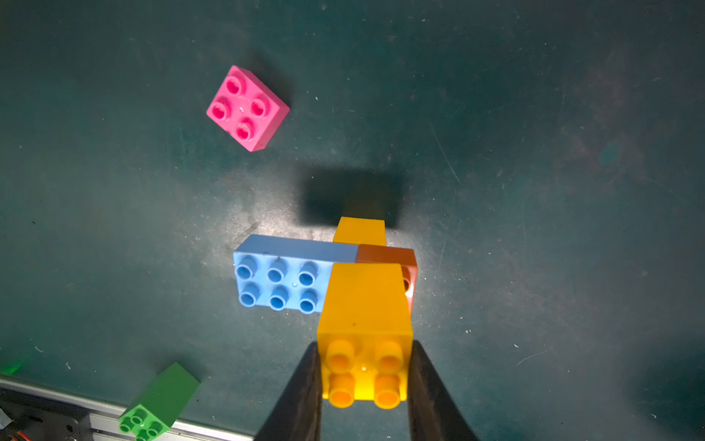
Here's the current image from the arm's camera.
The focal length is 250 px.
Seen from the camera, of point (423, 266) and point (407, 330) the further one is point (423, 266).
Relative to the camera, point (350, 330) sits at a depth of 82 mm.
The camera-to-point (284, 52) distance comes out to 153 mm.
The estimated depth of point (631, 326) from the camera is 198 mm.
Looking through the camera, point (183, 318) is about 220 mm away.
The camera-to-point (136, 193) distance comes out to 186 mm.
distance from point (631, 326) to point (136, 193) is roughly 400 mm
